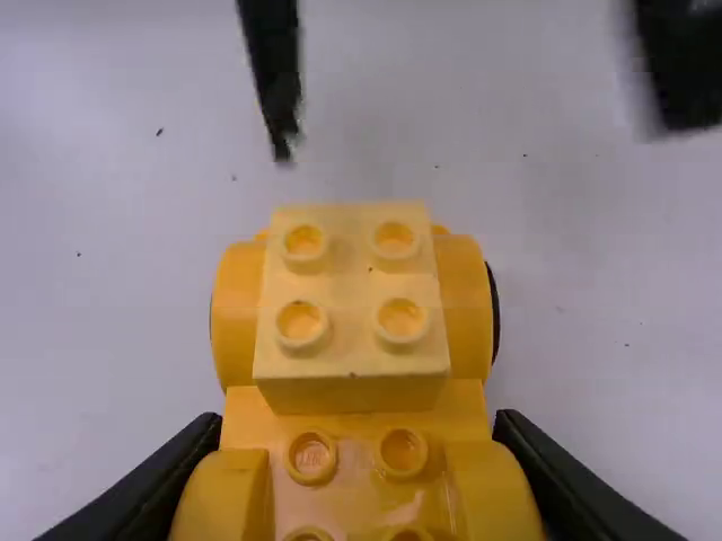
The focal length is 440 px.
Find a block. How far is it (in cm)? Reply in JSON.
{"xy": [352, 331], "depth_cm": 7.5}
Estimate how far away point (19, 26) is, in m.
0.209
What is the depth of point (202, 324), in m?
0.119
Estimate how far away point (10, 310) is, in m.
0.123
